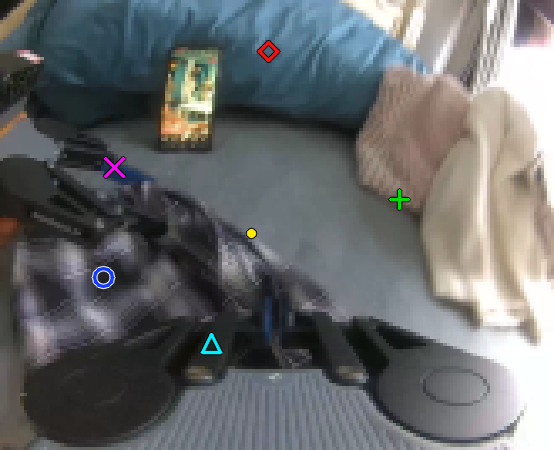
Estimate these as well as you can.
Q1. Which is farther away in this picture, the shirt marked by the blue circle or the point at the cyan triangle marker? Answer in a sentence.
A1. Of the shirt marked by the blue circle and the point at the cyan triangle marker, the one sitting further away is the shirt marked by the blue circle.

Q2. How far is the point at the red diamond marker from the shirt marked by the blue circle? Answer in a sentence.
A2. The distance from the point at the red diamond marker to the shirt marked by the blue circle is 0.353m.

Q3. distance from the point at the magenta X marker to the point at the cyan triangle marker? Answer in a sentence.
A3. Measured in 3D, the distance from the point at the magenta X marker to the point at the cyan triangle marker is 0.193m.

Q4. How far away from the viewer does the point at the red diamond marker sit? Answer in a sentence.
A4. The point at the red diamond marker is at a depth of 0.304m.

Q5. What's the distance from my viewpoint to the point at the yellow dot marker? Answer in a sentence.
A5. The point at the yellow dot marker lies at roughly 0.224m from the camera.

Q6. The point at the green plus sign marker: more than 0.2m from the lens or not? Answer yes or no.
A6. yes

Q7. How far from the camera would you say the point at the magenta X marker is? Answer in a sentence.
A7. The point at the magenta X marker appears at a camera distance of 0.188m.

